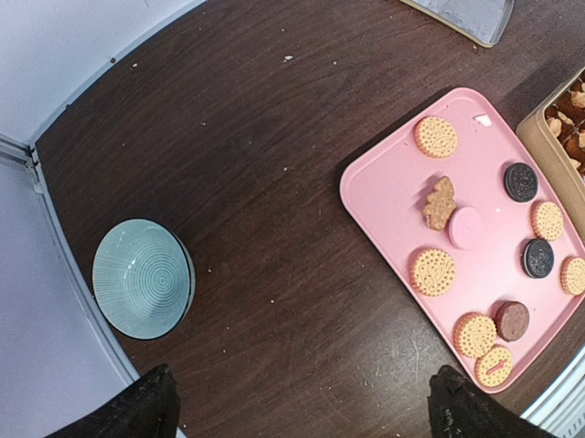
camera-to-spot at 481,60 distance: 12 inches.
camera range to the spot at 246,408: 11 inches.
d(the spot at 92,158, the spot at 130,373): 11 inches.
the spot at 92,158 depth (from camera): 13 inches.
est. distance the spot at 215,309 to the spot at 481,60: 18 inches.
